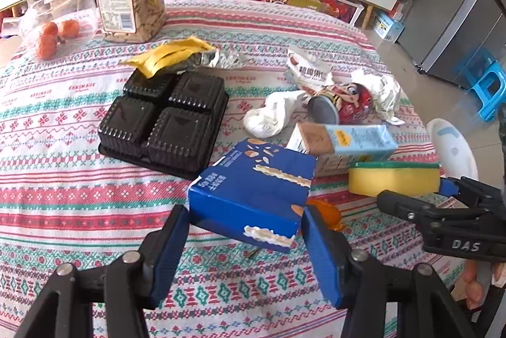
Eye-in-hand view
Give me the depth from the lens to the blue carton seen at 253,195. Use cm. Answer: About 11.2 centimeters.
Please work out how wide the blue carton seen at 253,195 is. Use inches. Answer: About 2.1 inches.
